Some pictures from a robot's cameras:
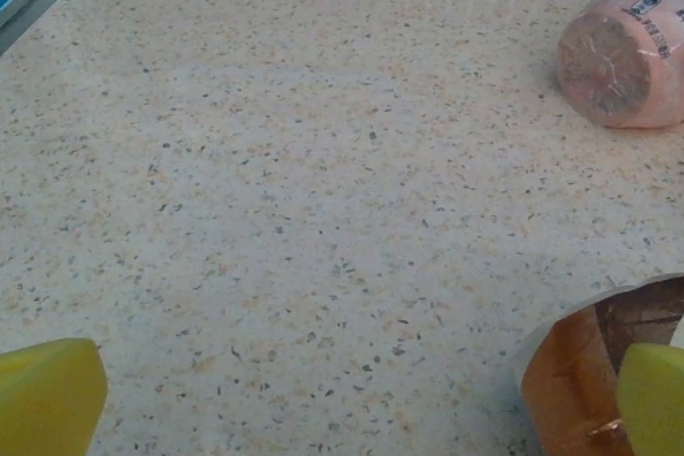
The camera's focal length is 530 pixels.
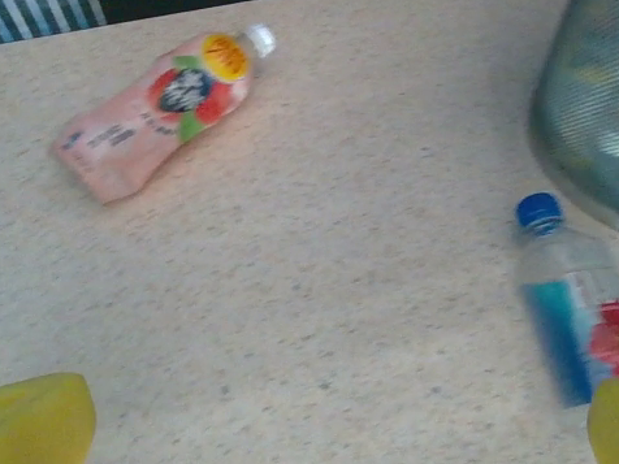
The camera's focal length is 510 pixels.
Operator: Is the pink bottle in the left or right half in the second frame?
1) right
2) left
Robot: 2
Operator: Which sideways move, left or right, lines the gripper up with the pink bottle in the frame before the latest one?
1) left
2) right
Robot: 2
